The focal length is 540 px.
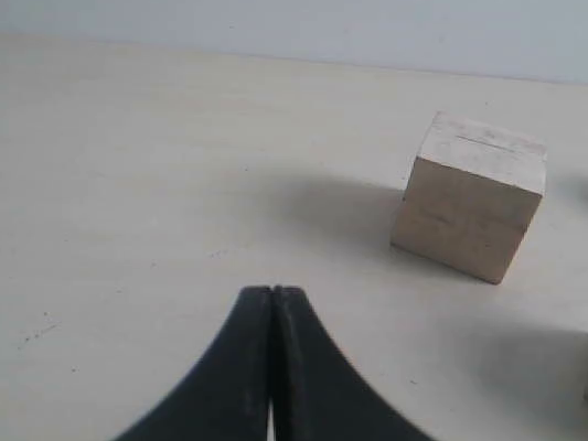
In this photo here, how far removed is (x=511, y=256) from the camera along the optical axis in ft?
1.196

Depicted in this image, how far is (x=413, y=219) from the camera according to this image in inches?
14.97

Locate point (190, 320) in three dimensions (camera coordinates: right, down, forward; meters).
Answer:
(-0.063, 0.060, 0.333)

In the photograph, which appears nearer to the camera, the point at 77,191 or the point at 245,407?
the point at 245,407

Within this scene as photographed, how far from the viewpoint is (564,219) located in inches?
17.52

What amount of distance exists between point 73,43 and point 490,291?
0.529 metres

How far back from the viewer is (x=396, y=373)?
12.48 inches

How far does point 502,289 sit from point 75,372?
272 millimetres

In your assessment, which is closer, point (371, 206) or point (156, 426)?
point (156, 426)

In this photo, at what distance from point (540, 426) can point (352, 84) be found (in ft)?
1.343

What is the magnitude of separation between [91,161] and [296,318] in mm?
395

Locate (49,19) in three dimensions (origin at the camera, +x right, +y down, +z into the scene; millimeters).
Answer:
(-289, -238, 621)

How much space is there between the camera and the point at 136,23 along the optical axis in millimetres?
624

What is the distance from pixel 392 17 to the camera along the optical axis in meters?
0.621

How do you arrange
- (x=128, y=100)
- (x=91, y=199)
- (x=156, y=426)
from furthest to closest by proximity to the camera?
(x=128, y=100) > (x=91, y=199) > (x=156, y=426)

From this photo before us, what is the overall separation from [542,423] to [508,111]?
15.08 inches

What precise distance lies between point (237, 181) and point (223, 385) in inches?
14.77

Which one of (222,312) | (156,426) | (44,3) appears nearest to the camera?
(156,426)

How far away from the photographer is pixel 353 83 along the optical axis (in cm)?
61.1

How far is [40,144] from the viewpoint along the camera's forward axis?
461mm

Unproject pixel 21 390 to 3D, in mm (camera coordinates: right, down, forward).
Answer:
(-142, 88, 286)

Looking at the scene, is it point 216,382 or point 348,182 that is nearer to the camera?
point 216,382

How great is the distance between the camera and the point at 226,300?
34.6cm
